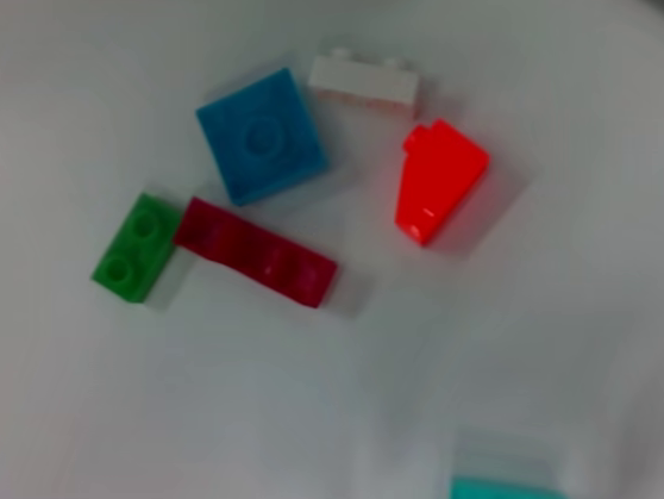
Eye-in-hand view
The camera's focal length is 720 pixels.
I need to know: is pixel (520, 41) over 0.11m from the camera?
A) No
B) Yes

B

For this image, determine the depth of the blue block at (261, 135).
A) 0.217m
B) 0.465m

A

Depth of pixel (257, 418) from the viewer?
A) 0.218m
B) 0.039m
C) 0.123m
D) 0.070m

A

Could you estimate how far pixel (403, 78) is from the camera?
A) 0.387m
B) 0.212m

B

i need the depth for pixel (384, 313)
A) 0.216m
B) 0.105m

A

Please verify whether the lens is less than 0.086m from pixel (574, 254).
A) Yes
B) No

B

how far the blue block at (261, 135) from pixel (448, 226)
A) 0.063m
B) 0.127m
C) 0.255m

A

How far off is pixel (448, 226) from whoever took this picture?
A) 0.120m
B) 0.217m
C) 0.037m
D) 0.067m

B

